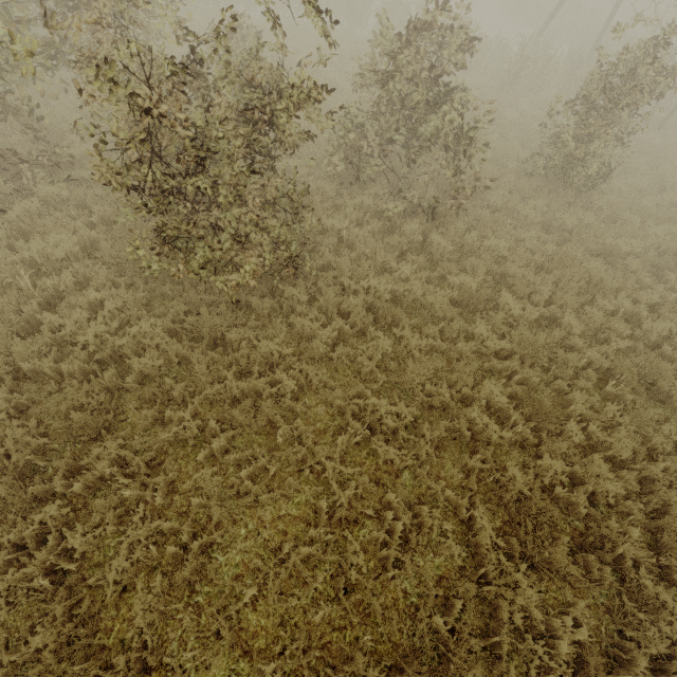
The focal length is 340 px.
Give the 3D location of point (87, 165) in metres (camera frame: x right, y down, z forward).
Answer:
(-5.69, -3.92, 7.66)

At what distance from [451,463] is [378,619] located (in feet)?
7.05

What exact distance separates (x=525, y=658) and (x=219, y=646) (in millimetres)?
3456

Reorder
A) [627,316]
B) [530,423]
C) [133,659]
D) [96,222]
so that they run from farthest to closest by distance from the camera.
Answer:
[627,316]
[96,222]
[530,423]
[133,659]

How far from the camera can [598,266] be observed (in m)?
7.90

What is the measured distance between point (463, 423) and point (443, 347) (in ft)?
5.14

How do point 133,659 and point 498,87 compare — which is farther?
point 498,87

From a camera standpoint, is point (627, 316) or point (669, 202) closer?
point (627, 316)

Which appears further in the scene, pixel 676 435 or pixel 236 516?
pixel 676 435

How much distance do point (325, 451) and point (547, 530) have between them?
3.10 metres

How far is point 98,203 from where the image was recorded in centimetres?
719

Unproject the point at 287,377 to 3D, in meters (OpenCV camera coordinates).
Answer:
(-0.82, 0.62, 5.44)

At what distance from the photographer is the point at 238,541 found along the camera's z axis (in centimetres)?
410

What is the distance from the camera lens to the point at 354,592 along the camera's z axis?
4.05 metres

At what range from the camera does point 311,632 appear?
12.4 feet

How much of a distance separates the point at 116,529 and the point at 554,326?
8.05 metres

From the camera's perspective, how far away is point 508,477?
14.9 feet

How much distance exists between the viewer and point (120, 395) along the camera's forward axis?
5.09 meters

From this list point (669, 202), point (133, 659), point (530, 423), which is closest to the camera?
point (133, 659)

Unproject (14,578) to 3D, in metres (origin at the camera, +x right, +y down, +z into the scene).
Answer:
(-3.25, 2.40, 3.39)

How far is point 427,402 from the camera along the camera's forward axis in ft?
18.5

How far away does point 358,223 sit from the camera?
8.18 metres

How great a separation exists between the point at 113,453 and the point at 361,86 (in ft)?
27.2
